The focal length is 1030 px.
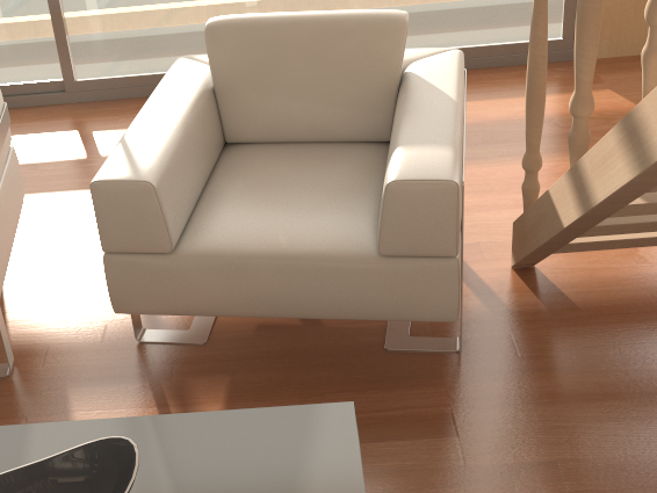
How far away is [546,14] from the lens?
2.64 m

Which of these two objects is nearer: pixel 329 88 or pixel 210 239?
pixel 210 239

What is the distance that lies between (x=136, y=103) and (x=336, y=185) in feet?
6.36

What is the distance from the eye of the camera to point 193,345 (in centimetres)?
284

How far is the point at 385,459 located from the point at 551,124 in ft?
6.46

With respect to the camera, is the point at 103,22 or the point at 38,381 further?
the point at 103,22

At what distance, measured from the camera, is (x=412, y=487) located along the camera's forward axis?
2.31 m

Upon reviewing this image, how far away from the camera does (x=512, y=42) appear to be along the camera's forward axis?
4.47 metres

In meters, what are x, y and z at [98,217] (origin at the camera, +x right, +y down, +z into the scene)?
(-0.57, -0.07, 2.50)

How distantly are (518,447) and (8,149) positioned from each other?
5.79ft

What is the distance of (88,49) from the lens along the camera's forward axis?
4365 mm

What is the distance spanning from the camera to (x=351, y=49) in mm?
2893

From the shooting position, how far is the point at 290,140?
9.85ft

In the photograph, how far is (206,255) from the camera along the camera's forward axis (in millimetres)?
2525

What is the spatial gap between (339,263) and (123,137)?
68 cm

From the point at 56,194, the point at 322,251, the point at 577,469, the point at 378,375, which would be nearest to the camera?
the point at 577,469

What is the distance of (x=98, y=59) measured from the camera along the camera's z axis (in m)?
4.39

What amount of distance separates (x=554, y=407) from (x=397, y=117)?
0.83 metres

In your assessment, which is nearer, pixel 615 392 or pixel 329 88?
pixel 615 392

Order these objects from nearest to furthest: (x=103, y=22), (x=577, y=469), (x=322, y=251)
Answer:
1. (x=577, y=469)
2. (x=322, y=251)
3. (x=103, y=22)

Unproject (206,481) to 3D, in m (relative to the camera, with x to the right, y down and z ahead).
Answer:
(-0.23, 0.45, 1.92)

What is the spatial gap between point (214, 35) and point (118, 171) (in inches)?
25.5

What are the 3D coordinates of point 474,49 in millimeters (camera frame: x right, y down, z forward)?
(618, -841, 4470)
